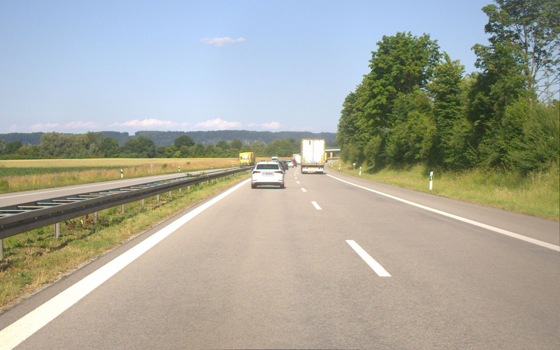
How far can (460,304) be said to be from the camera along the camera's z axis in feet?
34.9

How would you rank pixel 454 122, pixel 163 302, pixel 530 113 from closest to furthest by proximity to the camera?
1. pixel 163 302
2. pixel 530 113
3. pixel 454 122

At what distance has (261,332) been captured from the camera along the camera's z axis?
8831 millimetres

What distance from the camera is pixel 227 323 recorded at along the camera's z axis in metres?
9.39

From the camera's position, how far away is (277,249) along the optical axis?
17.0 meters

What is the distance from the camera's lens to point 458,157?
64259 millimetres

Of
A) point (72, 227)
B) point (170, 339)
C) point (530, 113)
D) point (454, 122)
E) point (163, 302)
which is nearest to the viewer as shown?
point (170, 339)

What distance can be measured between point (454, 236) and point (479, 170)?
40693mm

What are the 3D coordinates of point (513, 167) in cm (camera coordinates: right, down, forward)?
(1221, -22, 5185)

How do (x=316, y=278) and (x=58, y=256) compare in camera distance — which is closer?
(x=316, y=278)

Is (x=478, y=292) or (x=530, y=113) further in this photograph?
(x=530, y=113)

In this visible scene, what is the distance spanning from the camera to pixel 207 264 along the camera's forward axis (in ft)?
47.8

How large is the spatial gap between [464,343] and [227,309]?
2.71m

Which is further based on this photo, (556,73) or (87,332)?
(556,73)

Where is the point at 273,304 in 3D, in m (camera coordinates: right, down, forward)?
(-0.05, 1.40, 10.56)

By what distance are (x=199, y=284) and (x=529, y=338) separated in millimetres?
4702

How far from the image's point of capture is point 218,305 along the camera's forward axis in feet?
34.3

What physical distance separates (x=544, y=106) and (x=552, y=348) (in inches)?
1549

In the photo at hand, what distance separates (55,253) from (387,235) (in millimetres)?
7281

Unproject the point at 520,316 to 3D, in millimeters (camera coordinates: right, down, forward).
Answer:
(2416, 1433, 9974)

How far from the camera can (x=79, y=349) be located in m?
8.10

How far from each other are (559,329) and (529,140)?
4127cm

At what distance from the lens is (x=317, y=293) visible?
11440 millimetres
